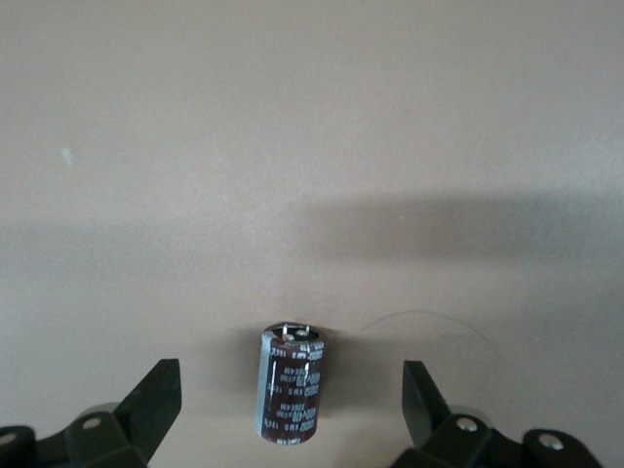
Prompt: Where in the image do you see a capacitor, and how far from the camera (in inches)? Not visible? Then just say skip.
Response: (x=290, y=390), 6.4 in

